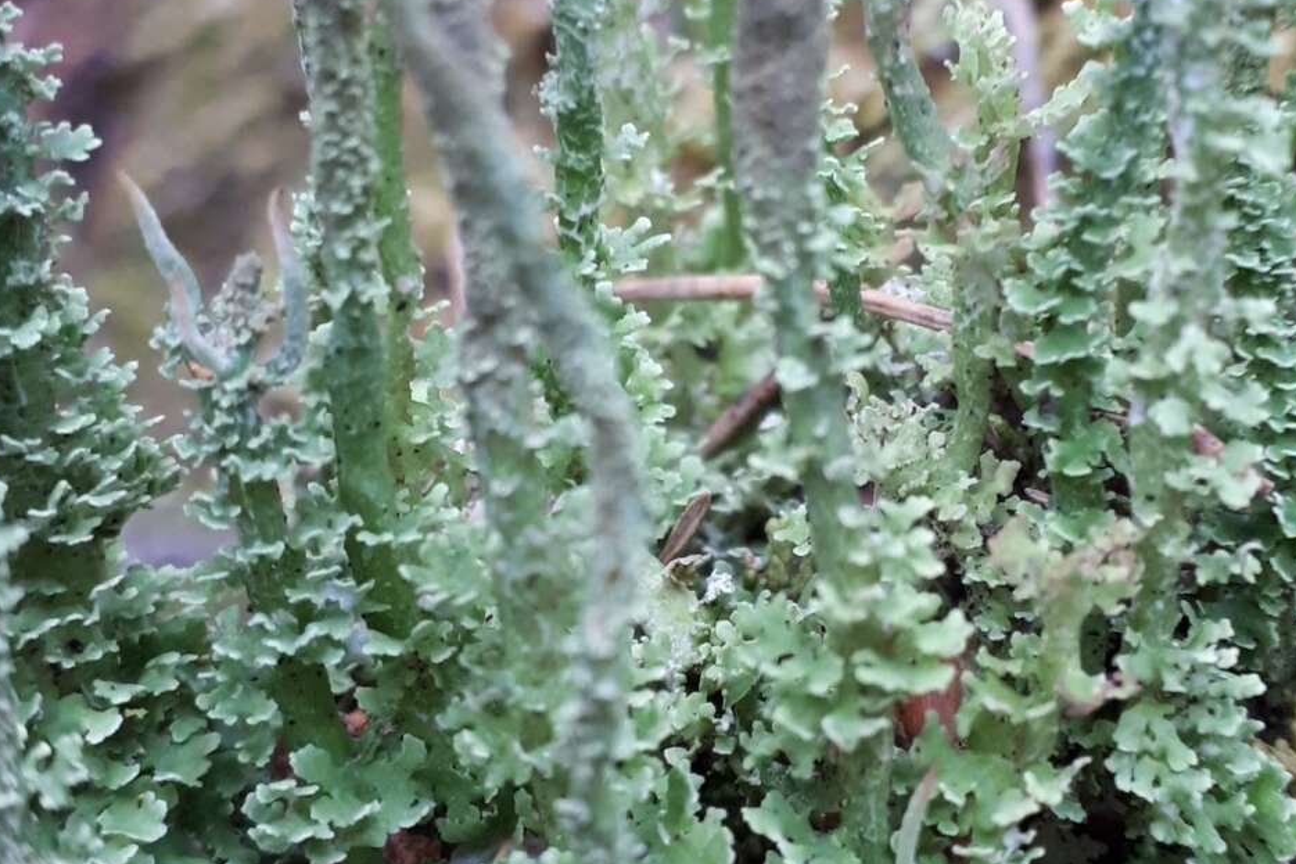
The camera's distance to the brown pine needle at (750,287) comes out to 8 cm.
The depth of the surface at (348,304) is 6 cm.
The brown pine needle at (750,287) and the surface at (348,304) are 2 cm apart.
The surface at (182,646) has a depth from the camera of 7 cm.
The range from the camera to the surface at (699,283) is 8 cm.
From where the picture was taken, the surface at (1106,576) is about 6 cm away.
